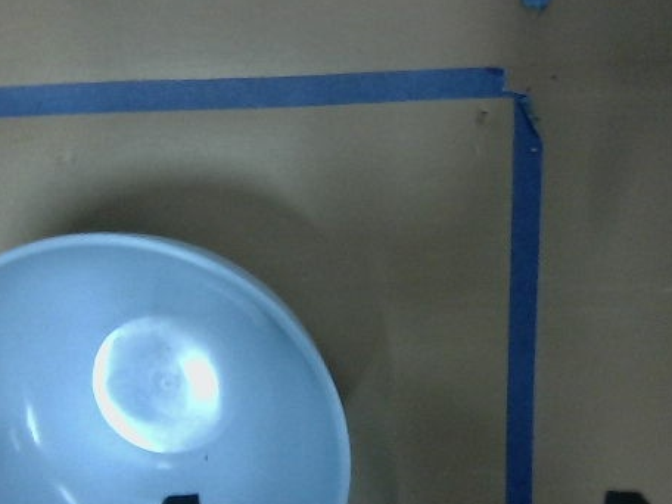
Prompt: Roughly how far is the surface at (587, 394) from the surface at (164, 74) in the actual scene? Answer in cm.
Response: They're about 18.6 cm apart.

Prompt: Roughly how far is the surface at (84, 341) from the surface at (335, 190) in the actual scene? Answer in cm.
Response: They're about 10.4 cm apart.

Prompt: Roughly how far is the surface at (609, 214) from the surface at (193, 118) in the actual scene? Answer in cm.
Response: They're about 14.4 cm apart.

Prompt: Give me the range from the camera to the surface at (587, 394). Answer in cm.
Response: 24.7 cm.

Prompt: Tell me how far into the scene the surface at (335, 190) sits, measured from the camera. Answer in cm.
Response: The surface at (335, 190) sits about 23.2 cm away.

